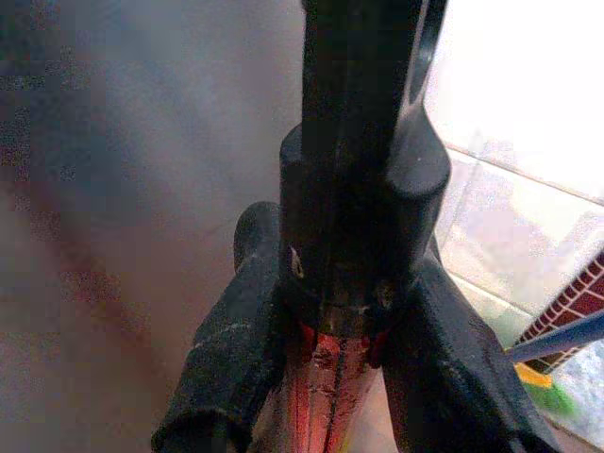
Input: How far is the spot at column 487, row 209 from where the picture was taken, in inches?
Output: 20.2
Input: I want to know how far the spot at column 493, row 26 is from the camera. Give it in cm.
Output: 37.4
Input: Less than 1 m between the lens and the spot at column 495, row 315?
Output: yes
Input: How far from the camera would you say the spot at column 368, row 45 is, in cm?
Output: 5.1
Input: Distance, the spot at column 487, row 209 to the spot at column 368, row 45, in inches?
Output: 20.6
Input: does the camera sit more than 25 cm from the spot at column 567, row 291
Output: yes
